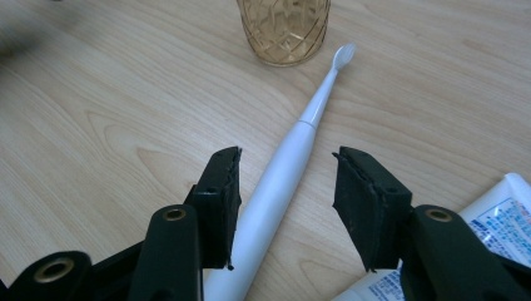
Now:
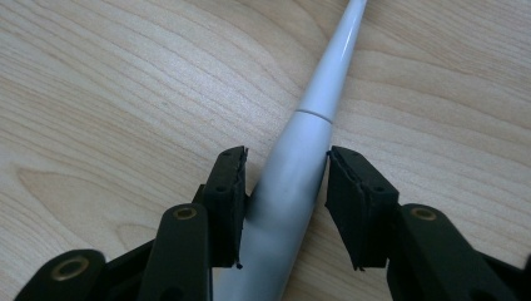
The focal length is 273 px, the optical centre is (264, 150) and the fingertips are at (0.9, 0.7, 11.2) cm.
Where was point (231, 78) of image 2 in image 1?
[264, 110]
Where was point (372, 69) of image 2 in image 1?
[343, 109]
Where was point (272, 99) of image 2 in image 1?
[287, 122]
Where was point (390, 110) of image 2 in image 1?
[353, 130]
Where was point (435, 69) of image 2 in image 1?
[380, 111]
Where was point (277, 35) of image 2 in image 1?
[292, 90]
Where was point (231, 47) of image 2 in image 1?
[267, 94]
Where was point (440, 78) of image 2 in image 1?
[382, 115]
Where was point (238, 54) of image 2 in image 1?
[270, 98]
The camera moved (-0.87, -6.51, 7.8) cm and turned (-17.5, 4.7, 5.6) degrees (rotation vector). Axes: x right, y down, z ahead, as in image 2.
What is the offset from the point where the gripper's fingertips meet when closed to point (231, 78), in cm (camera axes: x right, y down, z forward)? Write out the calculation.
In image 1: (264, 110)
Lens distortion: small
With the camera's turn undone = (264, 110) rotated by (17.5, -4.7, -5.6) degrees = (232, 19)
Shift in y = 19 - 78 = -59 px
Pixels from centre = 19 - 150 = -131 px
Depth = (focal length × move down - pixels from centre × move ahead) / shift = (273 × (-6.51) - (-131) × 7.8) / (-59) = (-1777.23 - (-1021.8)) / (-59) = -755.43 / (-59) = 12.8 cm
Right of the camera = (x - centre x) × depth / focal length = (231 - 264) × 12.8 / 273 = -1.5 cm
Down from the camera = (y - centre y) × depth / focal length = (78 - 150) × 12.8 / 273 = -3.4 cm
From the fingertips = (right, down, depth) - fingertips = (-1.5, -3.4, 12.8) - (0.9, 0.7, 11.2) = (-2.4, -4.1, 1.6) cm
Is that point where the fingertips would close? no
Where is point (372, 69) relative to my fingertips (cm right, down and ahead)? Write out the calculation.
In image 1: (343, 109)
Lens distortion: small
With the camera's turn undone = (343, 109) rotated by (17.5, -4.7, -5.6) degrees = (317, 11)
Shift in y = 11 - 69 = -58 px
Pixels from centre = 11 - 150 = -139 px
Depth = (focal length × move down - pixels from centre × move ahead) / shift = (273 × (-6.51) - (-139) × 7.8) / (-58) = (-1777.23 - (-1084.2)) / (-58) = -693.03 / (-58) = 11.9 cm
Right of the camera = (x - centre x) × depth / focal length = (372 - 264) × 11.9 / 273 = 4.7 cm
Down from the camera = (y - centre y) × depth / focal length = (69 - 150) × 11.9 / 273 = -3.5 cm
From the fingertips = (right, down, depth) - fingertips = (4.7, -3.5, 11.9) - (0.9, 0.7, 11.2) = (3.8, -4.2, 0.7) cm
Is that point where the fingertips would close? no
